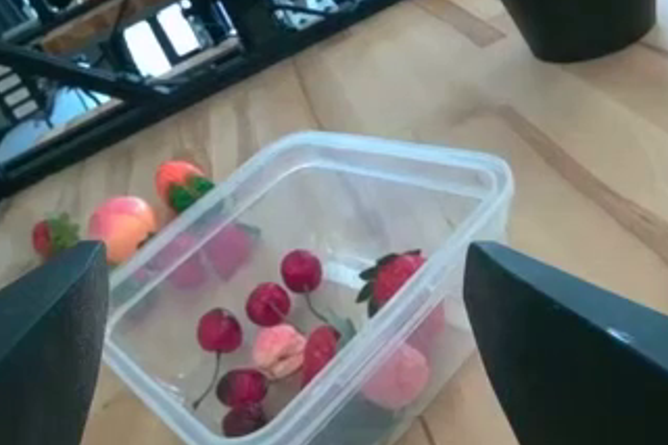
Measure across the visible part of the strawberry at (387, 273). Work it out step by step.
Real size ~ 3.7 cm
Edges: (359, 302), (411, 250)
Apparent size = sqrt((411 - 359)**2 + (302 - 250)**2) = 74 px
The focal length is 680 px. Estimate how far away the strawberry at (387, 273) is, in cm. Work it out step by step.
Depth = focal length * real size / apparent size = 680 * 3.7 / 74 = 34.0 cm
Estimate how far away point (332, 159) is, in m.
0.376
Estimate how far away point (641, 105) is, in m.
0.392
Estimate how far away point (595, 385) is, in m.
0.076
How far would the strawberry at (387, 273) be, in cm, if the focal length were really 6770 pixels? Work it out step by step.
Depth = focal length * real size / apparent size = 6770 * 3.7 / 74 = 338.5 cm
